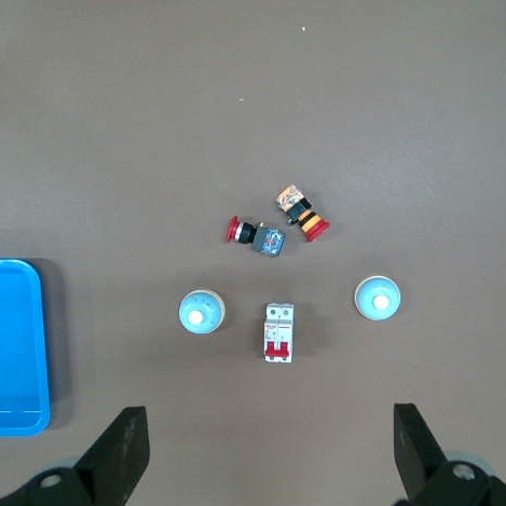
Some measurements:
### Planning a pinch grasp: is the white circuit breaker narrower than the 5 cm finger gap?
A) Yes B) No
A

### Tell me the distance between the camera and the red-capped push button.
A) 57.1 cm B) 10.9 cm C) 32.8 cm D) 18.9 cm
A

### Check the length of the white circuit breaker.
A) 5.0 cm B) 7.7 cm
B

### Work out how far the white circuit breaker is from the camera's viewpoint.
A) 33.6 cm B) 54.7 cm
B

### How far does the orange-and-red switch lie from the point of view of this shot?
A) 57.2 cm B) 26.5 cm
A

